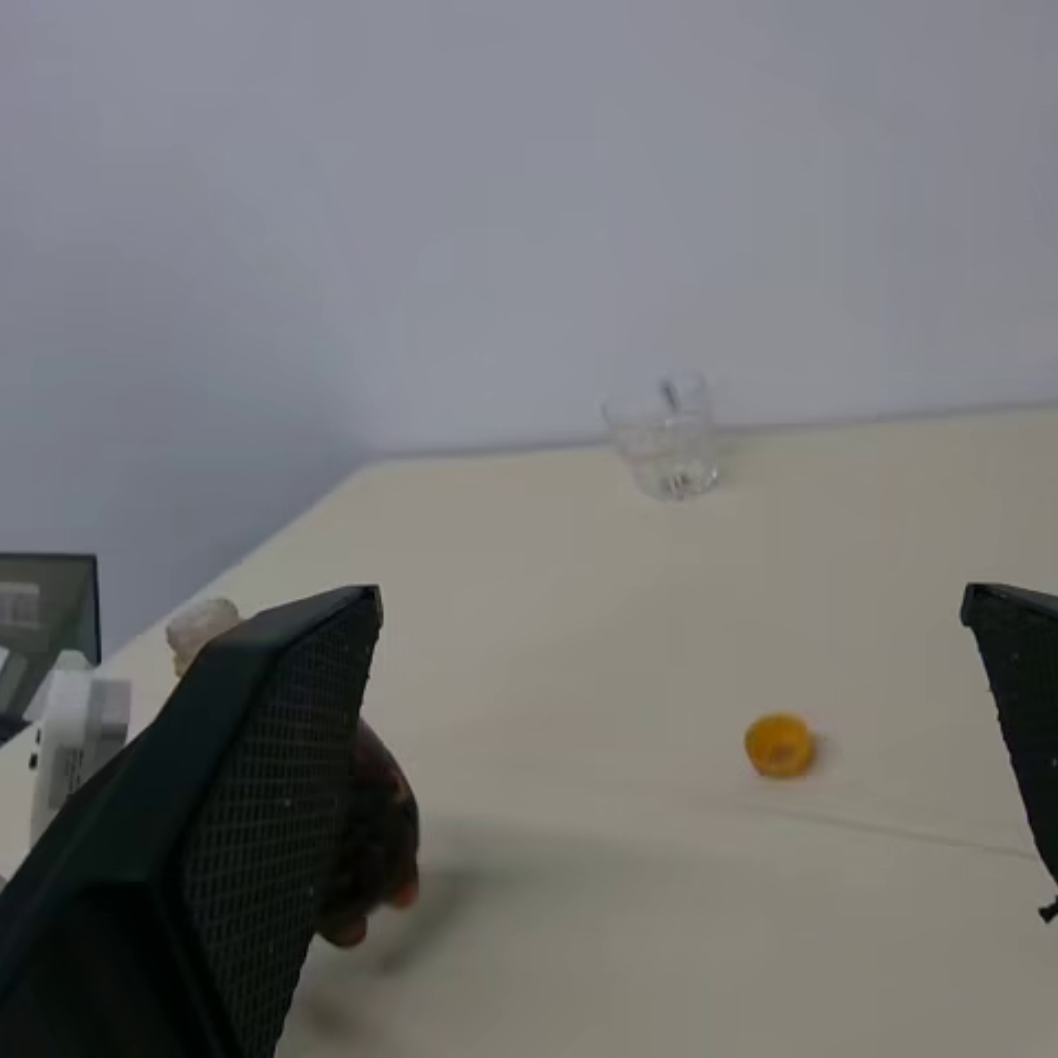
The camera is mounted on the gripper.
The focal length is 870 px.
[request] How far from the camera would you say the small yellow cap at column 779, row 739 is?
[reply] around 40.2cm
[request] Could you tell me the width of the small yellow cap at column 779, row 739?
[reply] around 3.1cm
